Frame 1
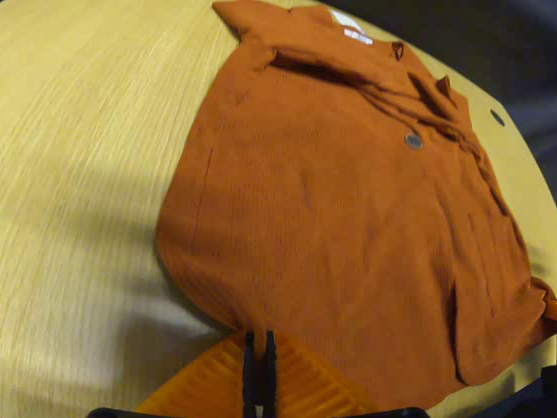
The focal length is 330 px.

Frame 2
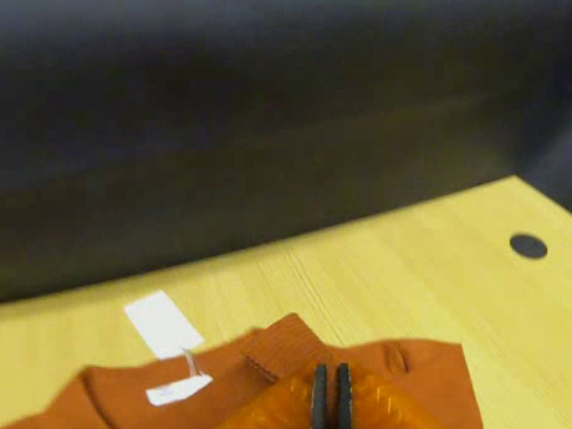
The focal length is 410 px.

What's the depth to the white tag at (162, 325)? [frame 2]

34.2 cm.

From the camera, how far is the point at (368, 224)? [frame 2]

47.5 cm.

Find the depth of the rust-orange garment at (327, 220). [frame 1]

25.2 cm.

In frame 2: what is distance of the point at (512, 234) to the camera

45.2 cm.

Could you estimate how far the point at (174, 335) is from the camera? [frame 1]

16.7 cm.

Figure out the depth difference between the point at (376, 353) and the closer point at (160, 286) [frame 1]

3.3 cm.

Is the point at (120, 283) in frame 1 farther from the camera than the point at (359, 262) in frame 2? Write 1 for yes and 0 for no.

0

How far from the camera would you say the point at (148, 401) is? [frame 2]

26.3 cm.

